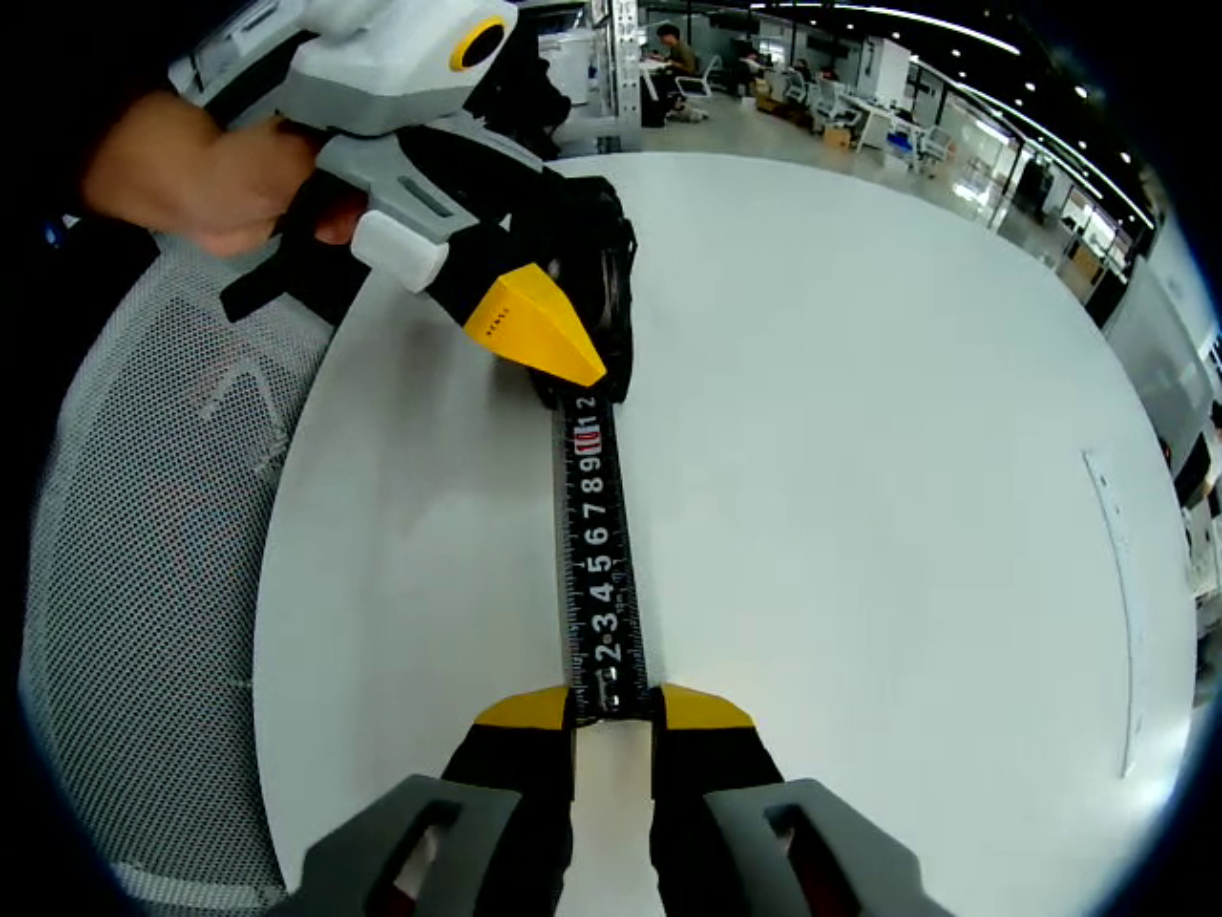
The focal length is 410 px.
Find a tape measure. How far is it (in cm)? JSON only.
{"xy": [608, 677], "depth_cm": 10.7}
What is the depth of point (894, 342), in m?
0.186
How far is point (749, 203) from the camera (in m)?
0.271
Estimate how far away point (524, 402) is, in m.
0.182
